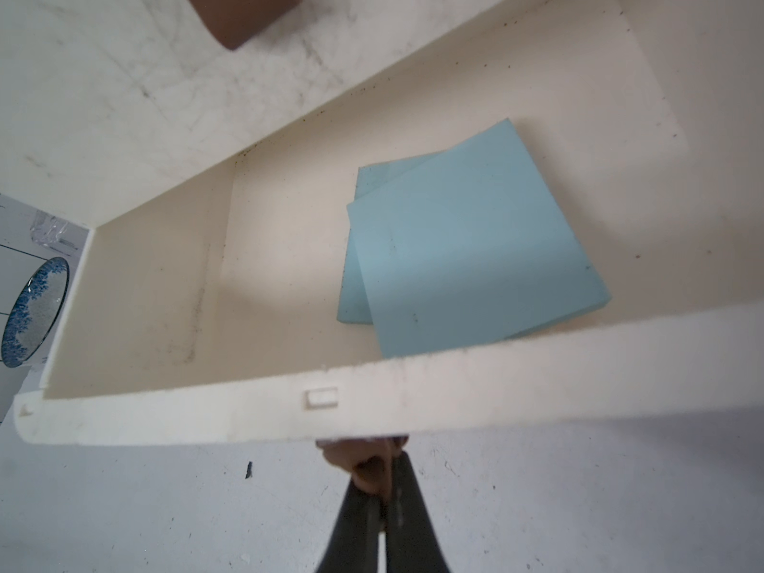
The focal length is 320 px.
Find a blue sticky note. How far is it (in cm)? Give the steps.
Position in the image: (477, 268)
Endpoints: (369, 306), (560, 210)
Size in the image = sqrt((560 - 369)**2 + (306 - 210)**2) = 214 px
Actual size ~ 7.3 cm
Depth = focal length * actual size / size in the image = 320 * 7.3 / 214 = 10.9 cm
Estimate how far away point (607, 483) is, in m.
0.16
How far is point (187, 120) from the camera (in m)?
0.10
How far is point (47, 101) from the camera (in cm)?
9.3
